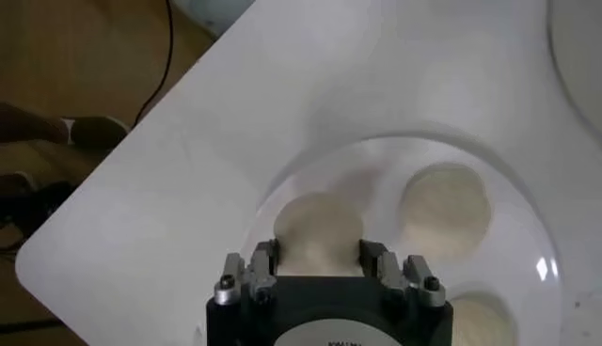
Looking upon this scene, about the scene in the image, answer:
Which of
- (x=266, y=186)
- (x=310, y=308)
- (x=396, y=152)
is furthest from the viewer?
(x=266, y=186)

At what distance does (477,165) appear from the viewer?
28.1cm

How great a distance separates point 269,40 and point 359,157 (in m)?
0.144

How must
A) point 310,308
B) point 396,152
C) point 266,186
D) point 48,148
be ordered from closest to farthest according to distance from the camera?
point 310,308
point 396,152
point 266,186
point 48,148

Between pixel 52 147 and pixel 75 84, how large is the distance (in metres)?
0.257

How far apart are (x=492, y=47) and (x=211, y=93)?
11.19 inches

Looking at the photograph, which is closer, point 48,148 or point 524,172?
point 524,172

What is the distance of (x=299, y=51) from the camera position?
0.302 meters

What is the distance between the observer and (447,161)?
0.283 metres

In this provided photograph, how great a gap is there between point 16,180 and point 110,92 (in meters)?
0.463

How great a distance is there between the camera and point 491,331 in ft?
0.971

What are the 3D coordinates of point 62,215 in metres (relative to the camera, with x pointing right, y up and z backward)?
(-0.238, -0.041, -0.301)

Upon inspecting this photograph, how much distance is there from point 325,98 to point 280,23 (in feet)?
0.282

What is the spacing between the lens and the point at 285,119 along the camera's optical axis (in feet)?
0.995

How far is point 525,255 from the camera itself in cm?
28.9

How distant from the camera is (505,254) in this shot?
293 mm

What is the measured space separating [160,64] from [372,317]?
1136mm

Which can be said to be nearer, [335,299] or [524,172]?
[335,299]

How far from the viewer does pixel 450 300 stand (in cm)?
30.1

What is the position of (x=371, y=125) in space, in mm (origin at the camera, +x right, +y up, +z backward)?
(66, 48, -306)

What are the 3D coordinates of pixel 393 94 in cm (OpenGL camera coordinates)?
(8.9, 7.9, -30.6)

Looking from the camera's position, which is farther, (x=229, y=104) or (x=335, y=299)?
(x=229, y=104)

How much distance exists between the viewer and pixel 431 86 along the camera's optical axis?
30.6 cm
